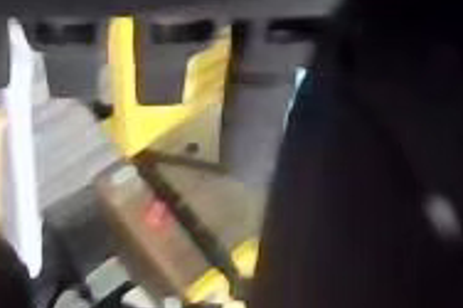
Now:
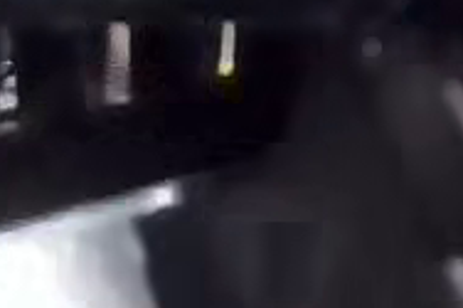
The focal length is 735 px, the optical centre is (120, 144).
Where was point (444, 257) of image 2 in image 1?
on the gripper
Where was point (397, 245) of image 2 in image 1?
on the gripper
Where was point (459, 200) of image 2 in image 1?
on the gripper
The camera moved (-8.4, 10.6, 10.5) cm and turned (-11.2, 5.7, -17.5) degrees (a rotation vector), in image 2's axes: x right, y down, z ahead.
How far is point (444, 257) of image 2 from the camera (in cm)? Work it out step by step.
Match in image 1: it moves with the camera, so can't triangulate
Depth ≈ 4.6 cm
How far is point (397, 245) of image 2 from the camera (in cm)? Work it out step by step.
Match in image 1: it moves with the camera, so can't triangulate
Depth ≈ 5.0 cm
